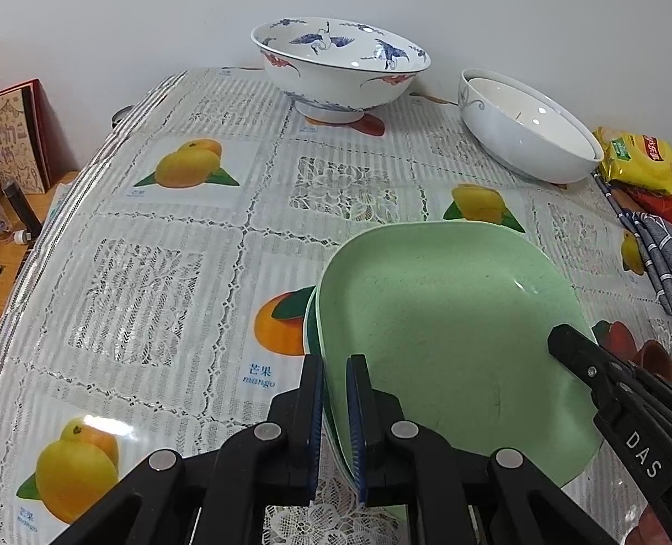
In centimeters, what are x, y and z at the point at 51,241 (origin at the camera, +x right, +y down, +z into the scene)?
(-21.3, -2.5, 18.8)

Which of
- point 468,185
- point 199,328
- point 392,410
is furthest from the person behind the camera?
point 468,185

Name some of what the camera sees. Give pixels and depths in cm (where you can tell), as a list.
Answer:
- worktop [162,282]: 18.7 cm
- nested white bowls [526,133]: 26.0 cm
- green plate [449,337]: 17.0 cm
- blue-and-white crane bowl [339,61]

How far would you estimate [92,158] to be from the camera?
247 mm

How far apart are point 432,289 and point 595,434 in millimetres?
120

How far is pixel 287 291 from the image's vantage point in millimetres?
198

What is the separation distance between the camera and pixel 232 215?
0.225m

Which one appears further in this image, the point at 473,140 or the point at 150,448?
the point at 473,140

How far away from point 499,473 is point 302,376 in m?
0.066

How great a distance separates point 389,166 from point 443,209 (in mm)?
67

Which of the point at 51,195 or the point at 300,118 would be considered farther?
the point at 51,195

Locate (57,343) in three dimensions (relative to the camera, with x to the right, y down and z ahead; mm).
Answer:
(-168, 42, 151)

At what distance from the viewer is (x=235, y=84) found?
34.6 cm

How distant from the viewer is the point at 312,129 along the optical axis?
30.4 centimetres

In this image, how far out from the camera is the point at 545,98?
359mm

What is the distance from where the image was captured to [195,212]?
222mm

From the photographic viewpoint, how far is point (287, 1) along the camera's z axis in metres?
0.313

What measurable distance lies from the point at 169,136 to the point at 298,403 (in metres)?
0.283
